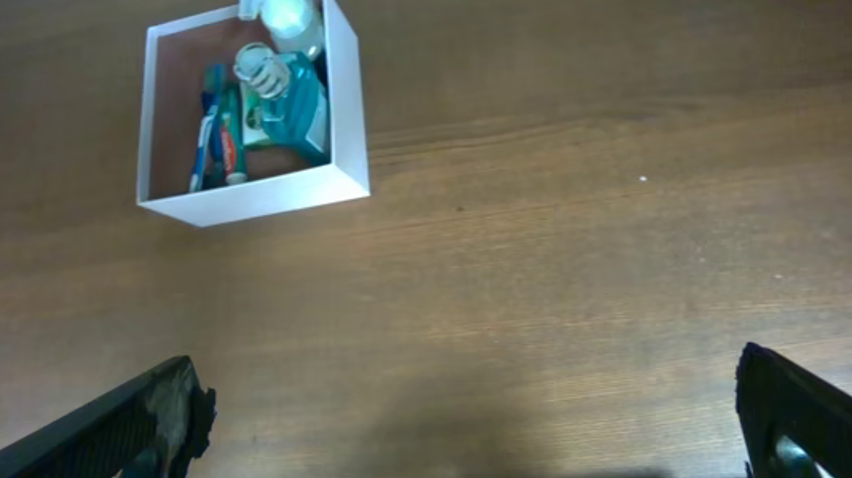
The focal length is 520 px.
**Question:** How much approach distance remains between the fingertips and the blue mouthwash bottle near (280, 75) (millimetres)?
**Answer:** 320 mm

**Question:** Is the blue mouthwash bottle near (280, 75) positioned to the left or right of the gripper in this frame?
**Answer:** left

